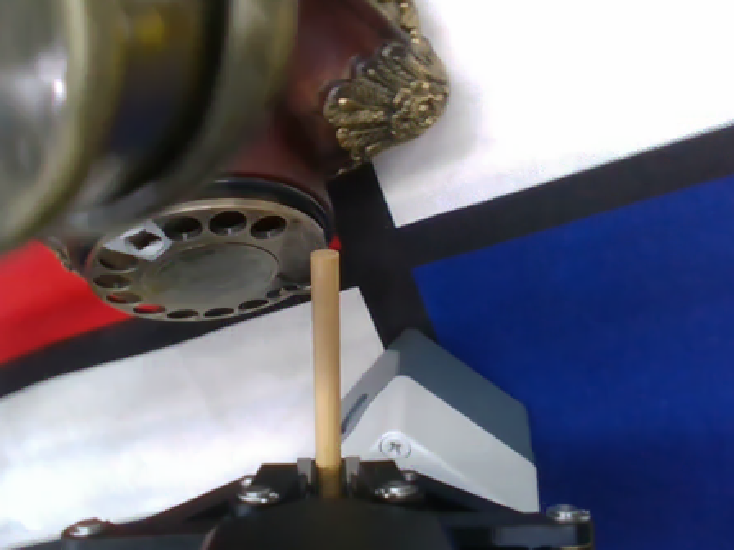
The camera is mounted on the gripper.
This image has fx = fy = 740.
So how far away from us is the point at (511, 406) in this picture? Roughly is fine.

~14 in.

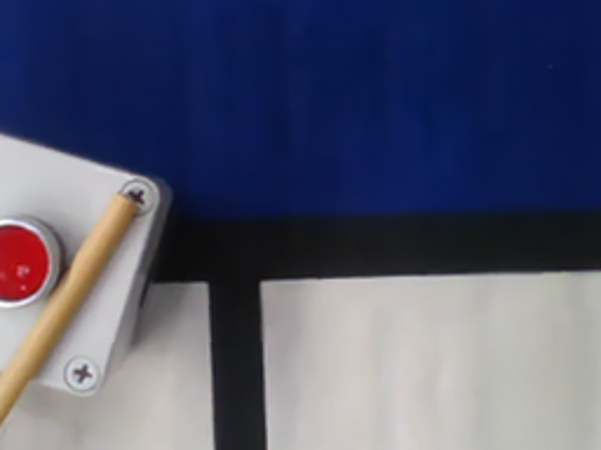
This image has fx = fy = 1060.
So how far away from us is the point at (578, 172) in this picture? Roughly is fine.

~17 in.

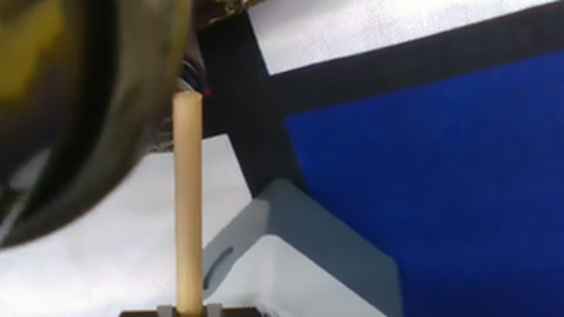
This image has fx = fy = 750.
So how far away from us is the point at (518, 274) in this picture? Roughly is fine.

~14 in.

